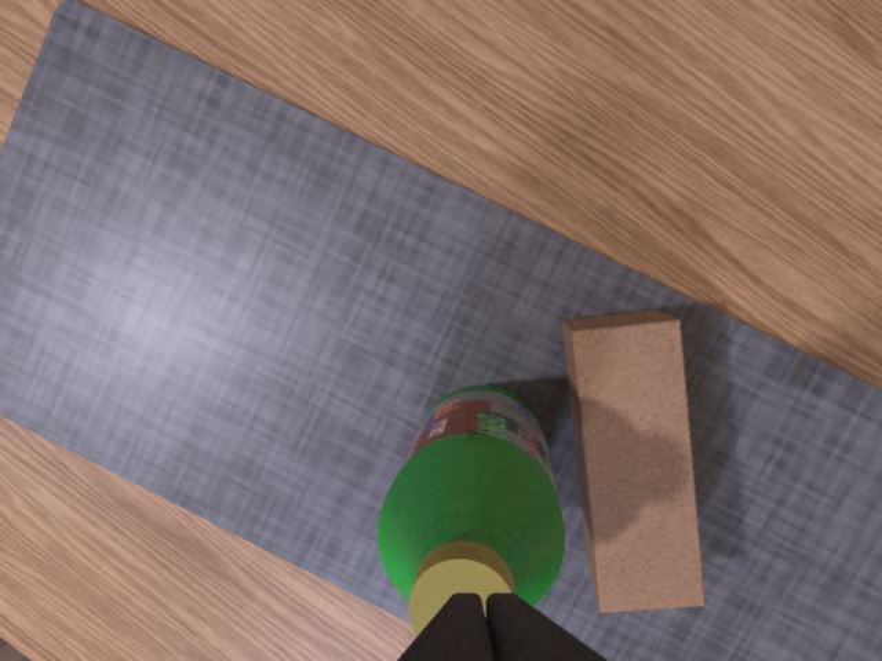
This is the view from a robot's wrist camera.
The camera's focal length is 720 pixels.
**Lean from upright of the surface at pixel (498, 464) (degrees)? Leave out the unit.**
30

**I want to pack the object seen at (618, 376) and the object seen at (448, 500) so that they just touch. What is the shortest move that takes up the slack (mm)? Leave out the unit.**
15

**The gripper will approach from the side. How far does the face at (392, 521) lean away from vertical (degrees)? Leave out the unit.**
30

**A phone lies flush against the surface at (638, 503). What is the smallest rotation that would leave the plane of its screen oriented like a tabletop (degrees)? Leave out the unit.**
0

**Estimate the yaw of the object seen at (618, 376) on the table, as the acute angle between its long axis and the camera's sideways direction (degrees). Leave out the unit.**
83

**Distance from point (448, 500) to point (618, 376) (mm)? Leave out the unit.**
113

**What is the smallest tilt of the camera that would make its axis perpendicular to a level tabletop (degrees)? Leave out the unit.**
8

